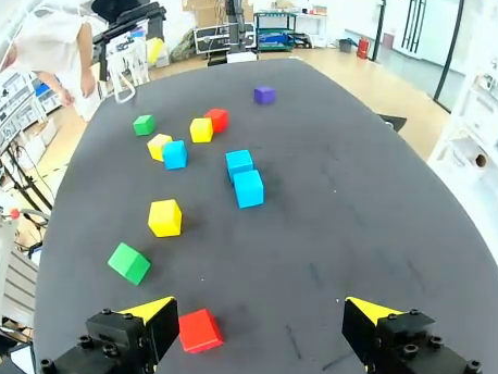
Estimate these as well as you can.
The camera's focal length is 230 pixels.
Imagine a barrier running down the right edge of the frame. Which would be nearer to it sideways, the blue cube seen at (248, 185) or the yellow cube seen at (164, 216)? the blue cube
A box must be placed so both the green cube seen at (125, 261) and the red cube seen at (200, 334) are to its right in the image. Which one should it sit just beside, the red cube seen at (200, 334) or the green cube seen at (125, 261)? the green cube
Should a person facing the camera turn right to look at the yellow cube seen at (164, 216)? yes
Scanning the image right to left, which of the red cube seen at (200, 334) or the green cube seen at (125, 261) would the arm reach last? the green cube
